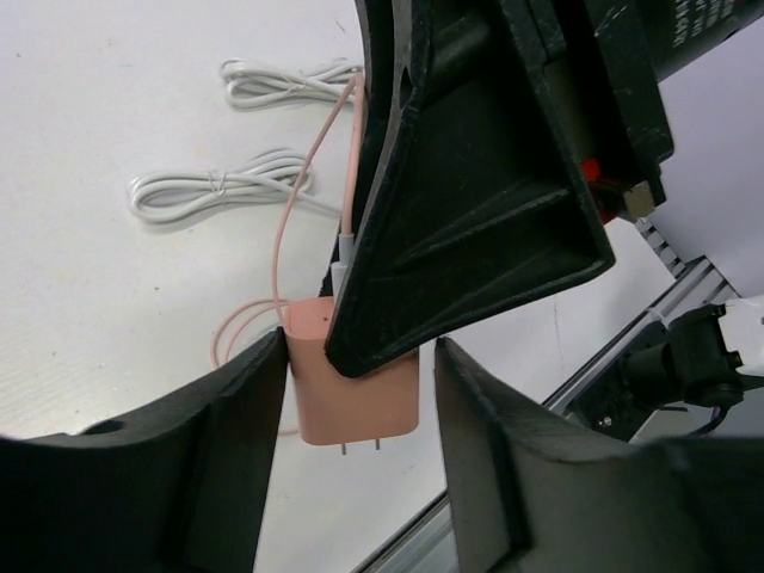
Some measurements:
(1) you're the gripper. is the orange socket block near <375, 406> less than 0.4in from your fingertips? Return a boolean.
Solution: false
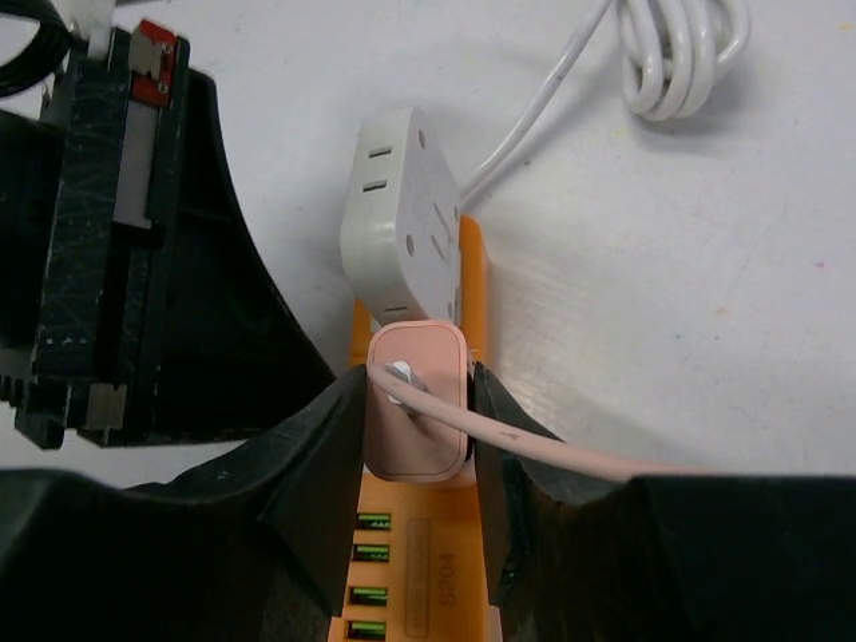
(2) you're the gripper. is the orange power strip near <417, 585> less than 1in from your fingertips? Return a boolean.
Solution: false
